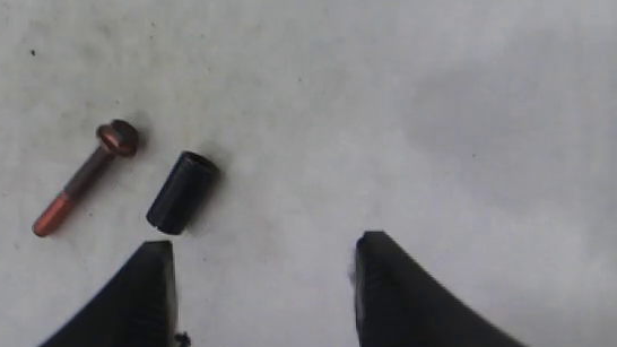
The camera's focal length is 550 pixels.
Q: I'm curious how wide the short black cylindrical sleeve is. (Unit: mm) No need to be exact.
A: 19
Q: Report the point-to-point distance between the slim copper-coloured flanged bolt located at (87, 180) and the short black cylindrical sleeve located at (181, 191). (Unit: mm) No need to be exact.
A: 53
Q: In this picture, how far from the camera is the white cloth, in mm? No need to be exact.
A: 204
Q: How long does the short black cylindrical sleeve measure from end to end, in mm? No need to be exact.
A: 34
